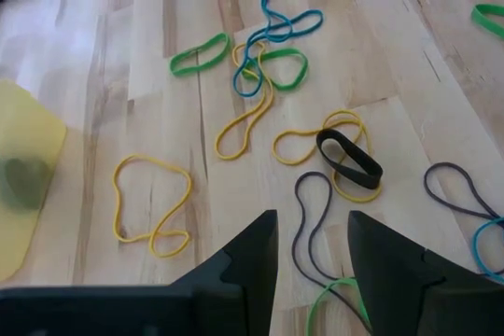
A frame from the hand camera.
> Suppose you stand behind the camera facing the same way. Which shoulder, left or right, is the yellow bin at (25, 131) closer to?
Left.
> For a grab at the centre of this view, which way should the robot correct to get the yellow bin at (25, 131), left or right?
Left.
